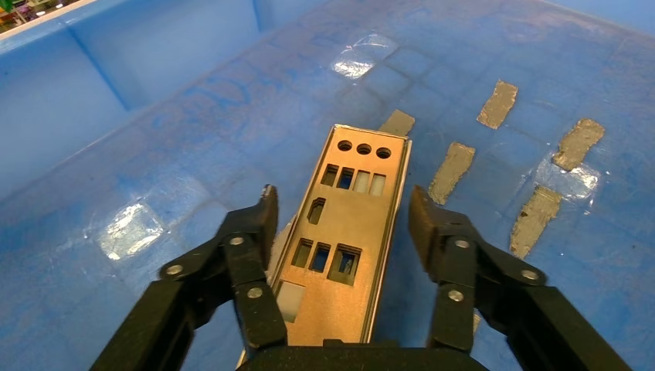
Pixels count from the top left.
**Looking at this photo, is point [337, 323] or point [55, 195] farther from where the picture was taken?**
point [55, 195]

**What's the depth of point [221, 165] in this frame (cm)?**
about 21.6 cm

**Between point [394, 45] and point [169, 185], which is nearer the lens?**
point [169, 185]

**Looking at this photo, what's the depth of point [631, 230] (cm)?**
about 17.3 cm

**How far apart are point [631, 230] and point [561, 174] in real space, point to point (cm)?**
about 4.3 cm

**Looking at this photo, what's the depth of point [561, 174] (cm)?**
about 19.5 cm

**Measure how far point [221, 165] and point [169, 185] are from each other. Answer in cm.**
about 3.4 cm

